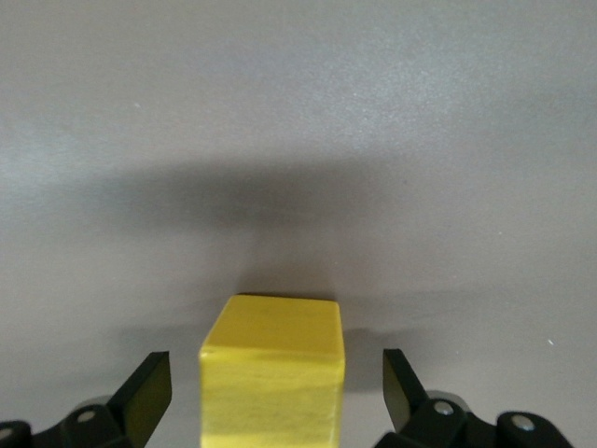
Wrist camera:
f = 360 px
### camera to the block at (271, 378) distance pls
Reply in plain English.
The depth of the block at (271, 378) is 5.1 inches.

